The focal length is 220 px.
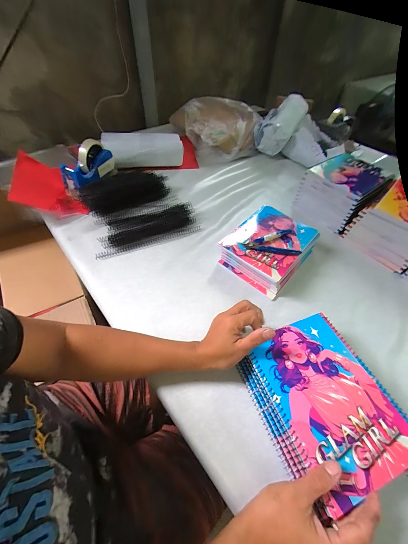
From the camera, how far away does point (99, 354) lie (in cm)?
30.4

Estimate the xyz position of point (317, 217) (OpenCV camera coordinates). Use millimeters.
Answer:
(315, -153, 612)

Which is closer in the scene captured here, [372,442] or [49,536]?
[49,536]

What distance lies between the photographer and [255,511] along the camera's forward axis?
0.234m

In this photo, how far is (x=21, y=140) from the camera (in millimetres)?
762

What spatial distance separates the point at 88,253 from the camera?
49.2cm

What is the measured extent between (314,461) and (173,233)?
1.583 feet

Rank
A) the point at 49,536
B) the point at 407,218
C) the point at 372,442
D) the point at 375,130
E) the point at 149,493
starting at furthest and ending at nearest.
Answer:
1. the point at 375,130
2. the point at 407,218
3. the point at 149,493
4. the point at 372,442
5. the point at 49,536

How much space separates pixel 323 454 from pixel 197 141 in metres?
0.900

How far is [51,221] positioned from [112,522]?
590 millimetres

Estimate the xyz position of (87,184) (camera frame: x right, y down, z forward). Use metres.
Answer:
(-0.308, -0.230, 0.580)

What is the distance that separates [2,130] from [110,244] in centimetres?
64.3

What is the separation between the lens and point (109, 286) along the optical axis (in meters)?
0.452

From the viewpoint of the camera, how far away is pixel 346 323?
445mm

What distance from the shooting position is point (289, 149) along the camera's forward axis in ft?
2.689

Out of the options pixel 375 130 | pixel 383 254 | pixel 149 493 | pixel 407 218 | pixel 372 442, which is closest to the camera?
pixel 372 442

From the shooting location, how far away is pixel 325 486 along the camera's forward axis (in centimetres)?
22.8

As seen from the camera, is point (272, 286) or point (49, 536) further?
point (272, 286)

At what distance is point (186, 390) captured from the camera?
13.43 inches

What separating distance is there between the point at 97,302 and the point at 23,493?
0.948ft

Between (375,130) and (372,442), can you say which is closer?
(372,442)

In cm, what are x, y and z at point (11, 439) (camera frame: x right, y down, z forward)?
(-16.5, 14.4, 18.9)

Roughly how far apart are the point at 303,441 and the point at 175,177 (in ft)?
2.338
